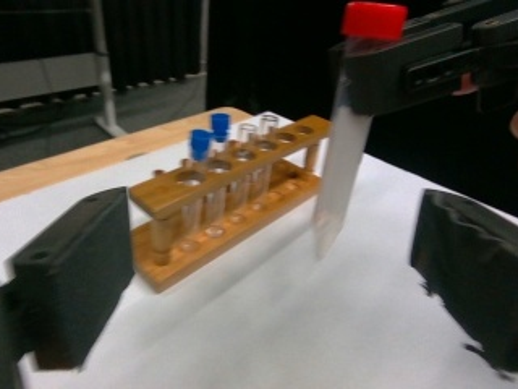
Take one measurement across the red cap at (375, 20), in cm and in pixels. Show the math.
Physical size ≈ 2.0 cm
Opposite edges: (345, 17), (404, 24)
Apparent size = √((404 - 345)² + (24 - 17)²) = 59 px
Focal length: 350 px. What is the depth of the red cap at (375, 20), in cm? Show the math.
Distance = focal length × physical size / apparent size = 350 × 2.0 / 59 = 11.9 cm
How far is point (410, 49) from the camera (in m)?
0.119
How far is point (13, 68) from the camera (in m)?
1.453
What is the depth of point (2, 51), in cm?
160.8
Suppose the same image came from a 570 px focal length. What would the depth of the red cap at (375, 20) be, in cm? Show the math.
Distance = focal length × physical size / apparent size = 570 × 2.0 / 59 = 19.3 cm
